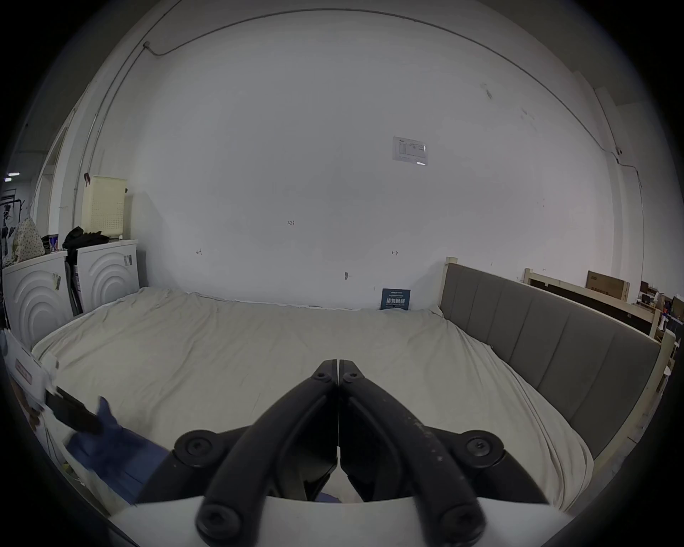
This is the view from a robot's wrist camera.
<question>Figure out the depth difference between the surface at x=298, y=222 and the closer surface at x=215, y=347</question>
<answer>approximately 52.8 centimetres</answer>
<question>Please tell me whether the surface at x=232, y=305 or the surface at x=434, y=369 is farther from the camera.</question>
<answer>the surface at x=232, y=305</answer>
<question>What depth does the camera see the surface at x=169, y=227 at?</question>
<answer>approximately 108.4 centimetres</answer>
<question>Tell me if the surface at x=332, y=304 is nearer to the camera than 65 centimetres. Reply YES or NO.</question>
<answer>NO</answer>
<question>Give me the range from the camera to the surface at x=448, y=145.</question>
<answer>approximately 102.4 centimetres</answer>
